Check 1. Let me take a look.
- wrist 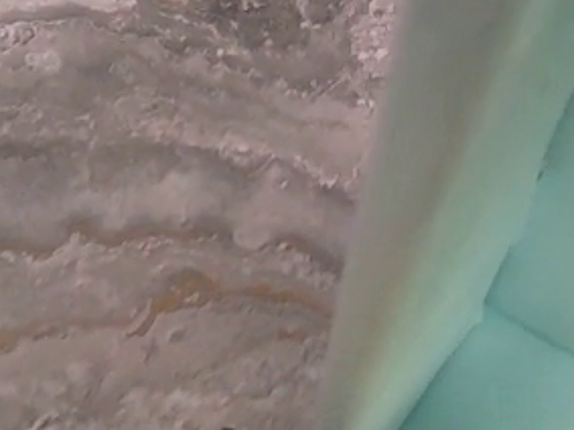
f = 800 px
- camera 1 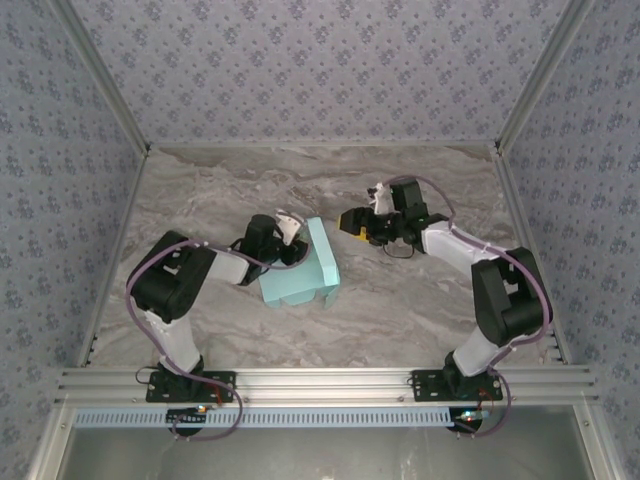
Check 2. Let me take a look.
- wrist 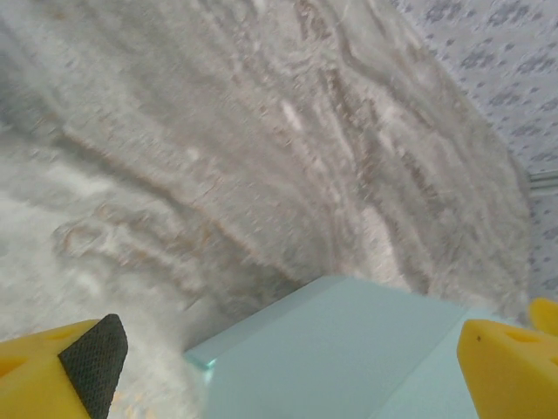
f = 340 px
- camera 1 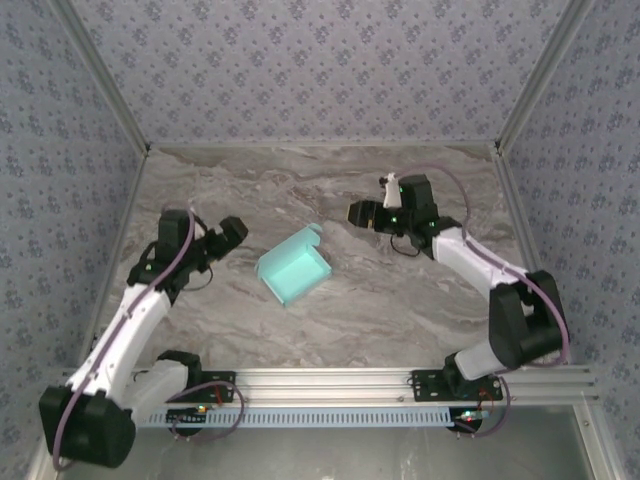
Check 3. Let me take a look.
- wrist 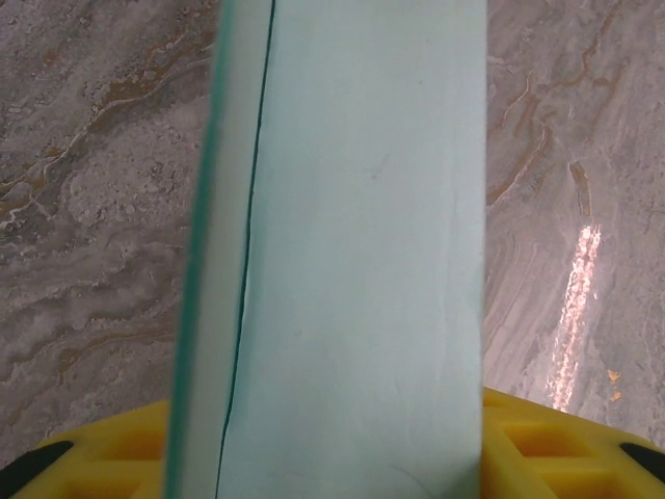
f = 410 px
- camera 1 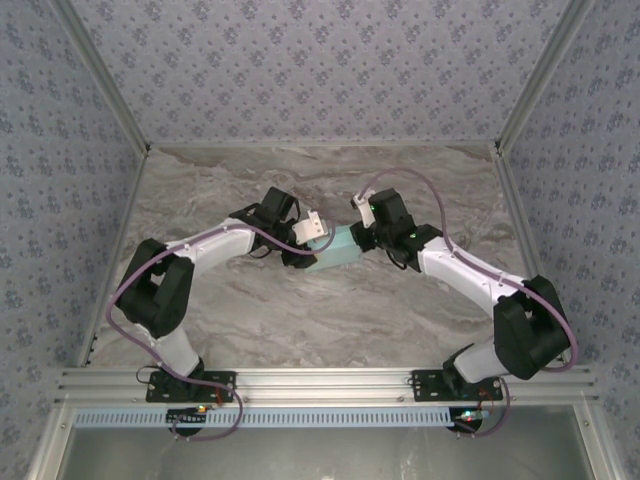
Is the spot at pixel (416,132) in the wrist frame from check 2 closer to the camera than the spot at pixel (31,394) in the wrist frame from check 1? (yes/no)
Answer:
No.
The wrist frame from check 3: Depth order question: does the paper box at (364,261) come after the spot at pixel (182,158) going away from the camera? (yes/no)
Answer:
No.
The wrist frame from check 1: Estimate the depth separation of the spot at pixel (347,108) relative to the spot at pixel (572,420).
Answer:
3.0 cm.
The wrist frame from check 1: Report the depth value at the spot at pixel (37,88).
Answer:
15.5 cm.
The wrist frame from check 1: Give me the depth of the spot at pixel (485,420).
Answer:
12.2 cm.
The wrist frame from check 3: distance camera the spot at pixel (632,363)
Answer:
15.9 cm.
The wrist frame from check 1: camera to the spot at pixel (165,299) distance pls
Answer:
13.3 cm.
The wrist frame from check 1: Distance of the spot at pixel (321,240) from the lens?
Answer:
13.8 cm.
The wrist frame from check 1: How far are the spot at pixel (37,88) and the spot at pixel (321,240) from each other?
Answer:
6.2 cm.
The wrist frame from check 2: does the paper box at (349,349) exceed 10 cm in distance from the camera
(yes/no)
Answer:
Yes.
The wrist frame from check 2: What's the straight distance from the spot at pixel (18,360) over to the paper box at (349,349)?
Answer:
17.1 cm.
